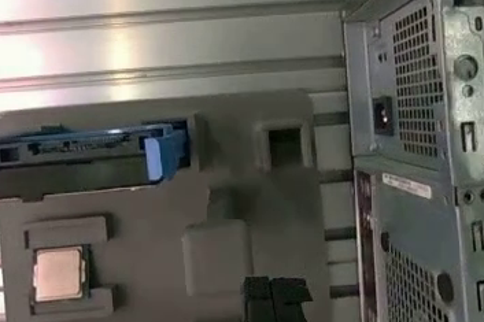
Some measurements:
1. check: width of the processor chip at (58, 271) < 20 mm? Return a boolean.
false
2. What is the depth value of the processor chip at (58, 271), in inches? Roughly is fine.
14
